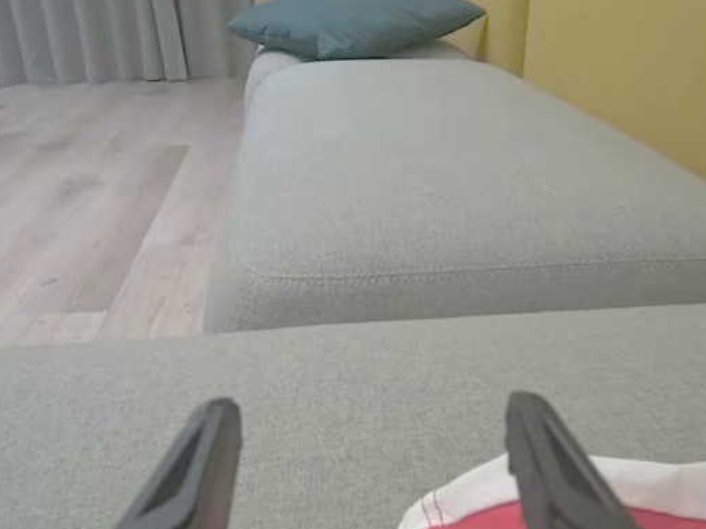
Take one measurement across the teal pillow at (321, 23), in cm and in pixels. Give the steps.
Real size ≈ 62.3 cm
Edges: (234, 32), (479, 8)
Size in pixels = √((479 - 234)² + (32 - 8)²) = 246 px
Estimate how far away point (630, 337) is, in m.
0.393
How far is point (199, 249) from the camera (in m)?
1.504
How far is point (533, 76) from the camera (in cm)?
143.8
